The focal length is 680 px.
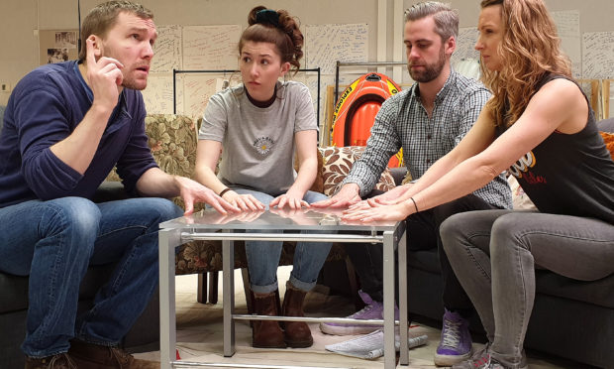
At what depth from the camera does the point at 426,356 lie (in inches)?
83.7

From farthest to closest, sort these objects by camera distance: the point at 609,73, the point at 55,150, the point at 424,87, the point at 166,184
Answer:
1. the point at 609,73
2. the point at 424,87
3. the point at 166,184
4. the point at 55,150

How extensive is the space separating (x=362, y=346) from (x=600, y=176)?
0.90 metres

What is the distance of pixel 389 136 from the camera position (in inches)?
97.9

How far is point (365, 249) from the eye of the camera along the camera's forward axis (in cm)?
243

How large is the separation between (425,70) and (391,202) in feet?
2.49

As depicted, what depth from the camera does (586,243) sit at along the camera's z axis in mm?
1686

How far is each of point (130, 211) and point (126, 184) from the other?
307 mm

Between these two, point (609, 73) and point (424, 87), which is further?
point (609, 73)

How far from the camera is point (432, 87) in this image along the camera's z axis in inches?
94.3

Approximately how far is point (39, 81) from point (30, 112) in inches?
3.8

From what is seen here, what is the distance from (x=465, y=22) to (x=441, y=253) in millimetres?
4706

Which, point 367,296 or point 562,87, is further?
point 367,296

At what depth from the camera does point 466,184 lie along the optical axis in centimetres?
174

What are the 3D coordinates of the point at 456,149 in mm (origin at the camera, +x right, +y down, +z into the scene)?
(440, -104, 2014)

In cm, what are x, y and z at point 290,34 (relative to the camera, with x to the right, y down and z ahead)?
(-6, -53, 239)

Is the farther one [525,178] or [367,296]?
[367,296]

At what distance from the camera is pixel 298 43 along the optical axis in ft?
8.00

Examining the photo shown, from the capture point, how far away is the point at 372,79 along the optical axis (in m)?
6.01

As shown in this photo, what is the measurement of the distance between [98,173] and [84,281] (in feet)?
0.99

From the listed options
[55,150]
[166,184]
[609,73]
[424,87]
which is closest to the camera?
[55,150]

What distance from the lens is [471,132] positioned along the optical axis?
78.0 inches

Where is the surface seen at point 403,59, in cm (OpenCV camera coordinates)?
(93, -121, 658)
